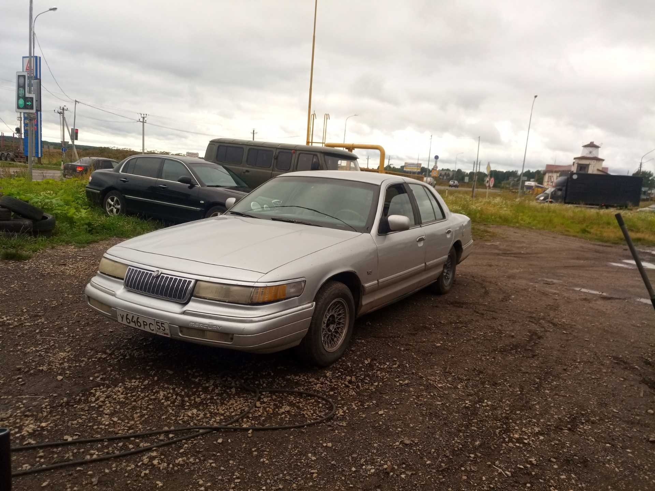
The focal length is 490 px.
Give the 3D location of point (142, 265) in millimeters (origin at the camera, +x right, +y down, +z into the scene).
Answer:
(-1309, 139, 3494)

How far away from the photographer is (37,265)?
6.26 metres

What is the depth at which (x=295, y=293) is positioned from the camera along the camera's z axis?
3363 millimetres

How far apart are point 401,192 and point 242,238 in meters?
2.06

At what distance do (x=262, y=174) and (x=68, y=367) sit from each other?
29.1ft

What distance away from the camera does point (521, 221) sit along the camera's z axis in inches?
702

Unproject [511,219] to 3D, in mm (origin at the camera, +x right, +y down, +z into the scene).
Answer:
(6618, -928, 17797)

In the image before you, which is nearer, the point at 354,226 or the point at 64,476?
the point at 64,476

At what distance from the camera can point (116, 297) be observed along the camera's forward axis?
3.49 metres

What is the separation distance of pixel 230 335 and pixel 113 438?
0.86 m

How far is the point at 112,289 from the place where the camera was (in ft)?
11.8

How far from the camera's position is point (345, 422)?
3.10m

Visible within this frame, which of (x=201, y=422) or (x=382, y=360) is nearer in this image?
(x=201, y=422)

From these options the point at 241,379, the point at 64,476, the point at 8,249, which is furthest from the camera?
the point at 8,249

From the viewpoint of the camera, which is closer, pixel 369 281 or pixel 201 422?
pixel 201 422

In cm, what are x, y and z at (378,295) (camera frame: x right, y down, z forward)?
(47, 46, 450)

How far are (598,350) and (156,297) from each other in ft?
13.5

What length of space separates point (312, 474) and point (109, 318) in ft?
6.37

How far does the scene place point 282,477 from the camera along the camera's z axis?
251 cm

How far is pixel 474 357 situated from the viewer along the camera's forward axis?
4.36m

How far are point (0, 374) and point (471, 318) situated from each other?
4446mm

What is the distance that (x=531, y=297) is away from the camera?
685 cm

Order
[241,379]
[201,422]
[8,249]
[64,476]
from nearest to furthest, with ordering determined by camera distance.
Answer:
[64,476], [201,422], [241,379], [8,249]
